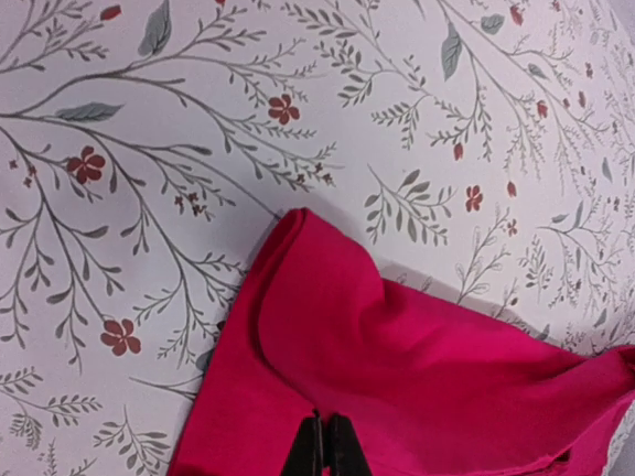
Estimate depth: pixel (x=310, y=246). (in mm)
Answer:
Roughly 167 mm from the viewpoint.
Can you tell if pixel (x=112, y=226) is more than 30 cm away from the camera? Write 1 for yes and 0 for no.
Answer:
0
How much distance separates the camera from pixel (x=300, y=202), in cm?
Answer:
About 17.4 cm.
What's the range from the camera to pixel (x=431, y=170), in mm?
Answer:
It's about 201 mm away.
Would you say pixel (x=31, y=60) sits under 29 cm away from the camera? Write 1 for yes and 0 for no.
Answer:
1
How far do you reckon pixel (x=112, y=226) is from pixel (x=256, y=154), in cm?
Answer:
roughly 7.0 cm
